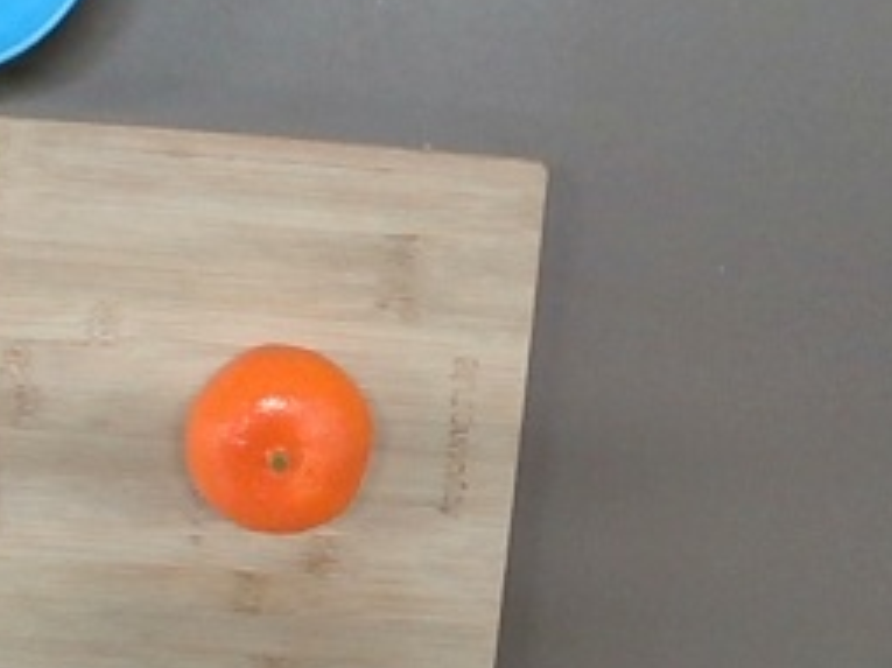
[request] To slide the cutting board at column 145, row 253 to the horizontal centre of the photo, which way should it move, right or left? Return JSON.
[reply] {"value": "right"}
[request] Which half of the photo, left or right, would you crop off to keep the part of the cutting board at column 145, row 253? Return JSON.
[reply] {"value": "right"}
